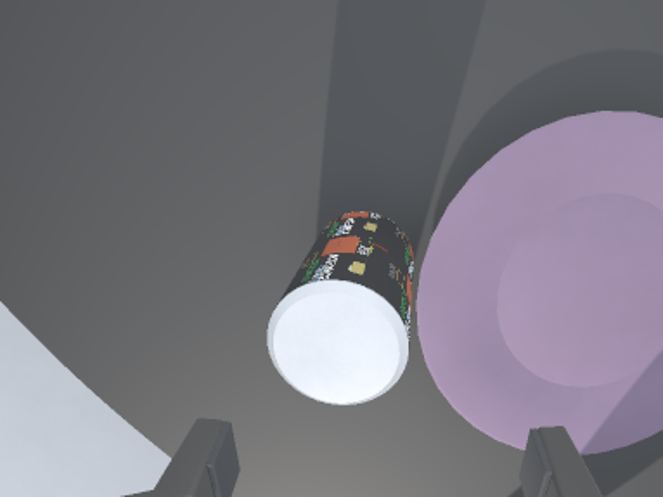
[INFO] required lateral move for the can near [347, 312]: left
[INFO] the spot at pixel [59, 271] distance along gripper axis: 25.1 cm
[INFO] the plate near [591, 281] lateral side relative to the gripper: right
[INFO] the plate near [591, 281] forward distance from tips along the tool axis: 22.2 cm
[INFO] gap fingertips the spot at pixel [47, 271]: 38.2 cm
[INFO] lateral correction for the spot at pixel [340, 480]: left
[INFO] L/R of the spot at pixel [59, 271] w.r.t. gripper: left
